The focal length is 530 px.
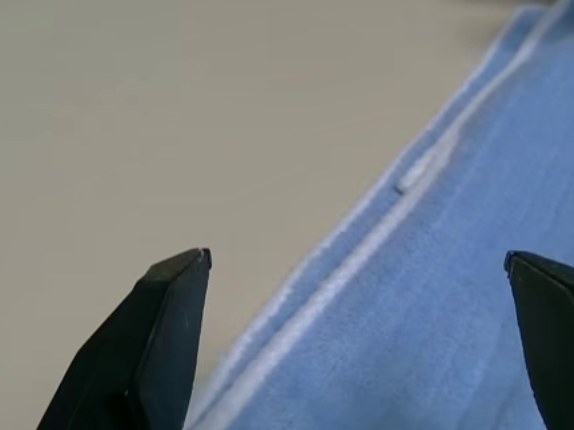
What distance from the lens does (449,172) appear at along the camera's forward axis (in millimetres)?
259

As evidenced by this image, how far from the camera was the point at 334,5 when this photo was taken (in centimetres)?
37.0

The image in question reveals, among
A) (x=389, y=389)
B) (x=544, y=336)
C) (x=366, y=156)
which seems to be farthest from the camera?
(x=366, y=156)

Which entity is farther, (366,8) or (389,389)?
(366,8)

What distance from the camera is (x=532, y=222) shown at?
0.237m

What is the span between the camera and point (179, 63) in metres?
0.323

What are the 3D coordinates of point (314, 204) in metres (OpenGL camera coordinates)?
(0.013, 0.005, -0.252)

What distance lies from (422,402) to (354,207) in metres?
0.096

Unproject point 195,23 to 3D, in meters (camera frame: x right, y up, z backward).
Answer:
(-0.061, 0.128, -0.353)

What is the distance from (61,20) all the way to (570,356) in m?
0.365

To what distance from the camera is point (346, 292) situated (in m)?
0.216

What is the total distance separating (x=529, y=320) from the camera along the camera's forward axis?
0.104m

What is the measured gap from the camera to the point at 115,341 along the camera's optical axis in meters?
0.084

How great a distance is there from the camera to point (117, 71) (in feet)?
1.041

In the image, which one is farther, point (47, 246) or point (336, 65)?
point (336, 65)

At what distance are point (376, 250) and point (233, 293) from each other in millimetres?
64

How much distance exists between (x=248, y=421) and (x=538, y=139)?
0.680ft

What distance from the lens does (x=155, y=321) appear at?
89 millimetres

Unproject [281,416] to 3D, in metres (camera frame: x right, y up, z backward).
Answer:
(-0.002, -0.070, -0.184)

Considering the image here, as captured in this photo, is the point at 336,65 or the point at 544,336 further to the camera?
the point at 336,65

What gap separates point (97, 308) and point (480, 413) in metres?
0.152

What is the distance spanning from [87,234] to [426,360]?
0.510 feet

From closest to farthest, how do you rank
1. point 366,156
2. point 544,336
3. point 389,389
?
point 544,336
point 389,389
point 366,156
